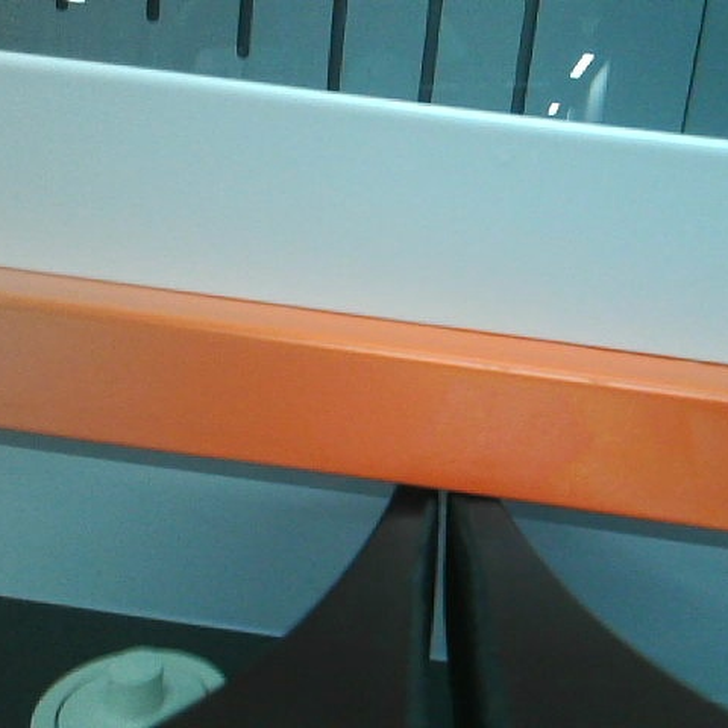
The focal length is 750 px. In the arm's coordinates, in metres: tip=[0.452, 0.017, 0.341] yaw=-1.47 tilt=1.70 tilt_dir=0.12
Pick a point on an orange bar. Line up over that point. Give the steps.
Orange bar: at (713, 446)
Spot straight below the gripper: (447, 528)
Error right in the image: about 0.038 m
Error up in the image: about -0.003 m
Image right, in the arm's axes = (cos(yaw), sin(yaw)) = (cos(-1.47), sin(-1.47)) = (0.101, -0.995)
Image up, in the arm's axes = (-sin(yaw), cos(yaw)) = (0.995, 0.101)
Move = error right * image right + error up * image up = 0.038 * (0.101, -0.995) + (-0.003) * (0.995, 0.101) = (0.001, -0.038) m
Goal = tip + move = (0.452, 0.017) + (0.001, -0.038) = (0.453, -0.021) m
Length of the move = sqrt(0.001^2 + (-0.038)^2) = 0.038 m
Lined up to begin with (within 0.02 m)? 0.038 >= 0.02, so no
